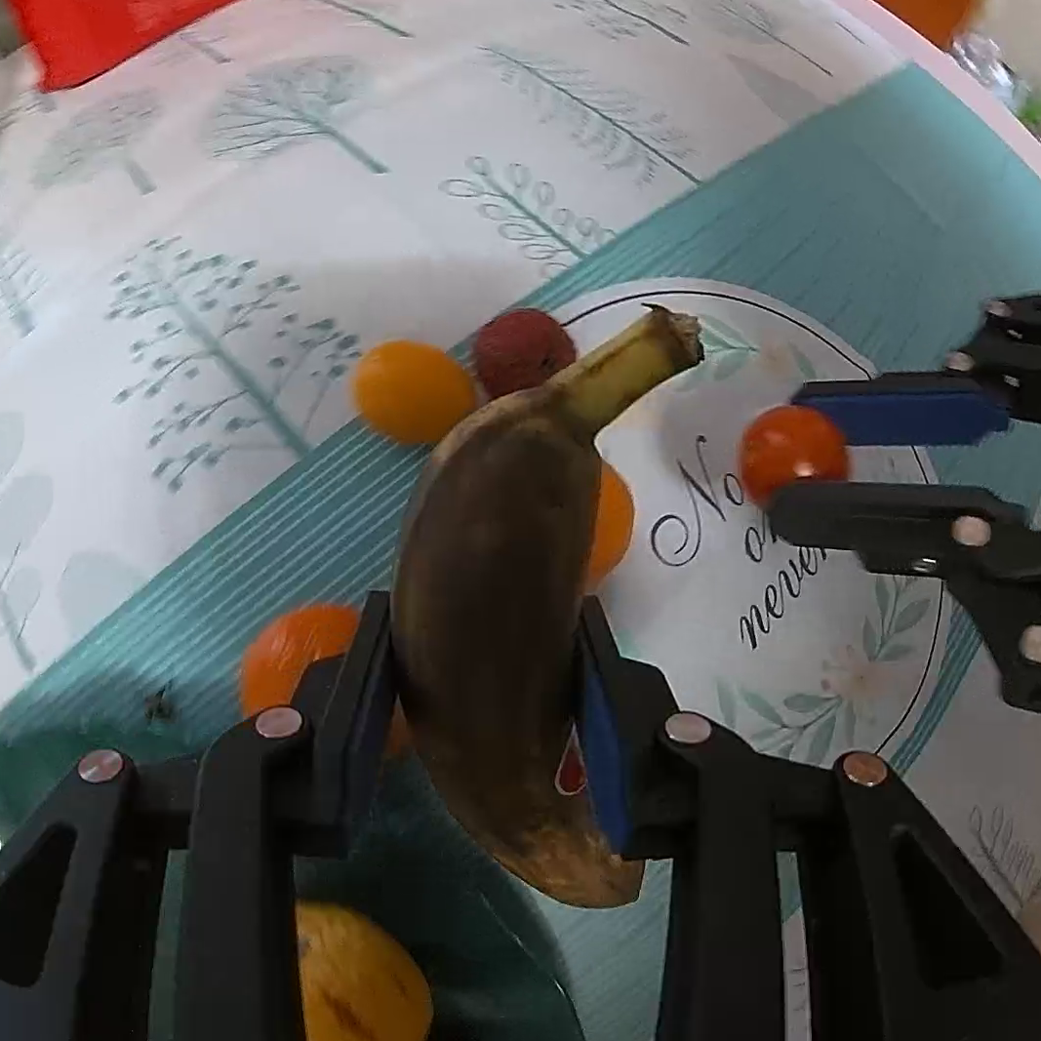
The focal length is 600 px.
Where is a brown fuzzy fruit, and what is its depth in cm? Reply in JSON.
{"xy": [523, 344], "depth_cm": 17.6}
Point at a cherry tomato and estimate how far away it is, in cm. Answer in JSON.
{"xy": [788, 441], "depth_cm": 12.6}
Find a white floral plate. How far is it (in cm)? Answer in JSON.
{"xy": [810, 653], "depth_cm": 17.2}
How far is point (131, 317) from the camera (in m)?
0.206
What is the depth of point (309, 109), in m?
0.251
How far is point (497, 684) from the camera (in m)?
0.093
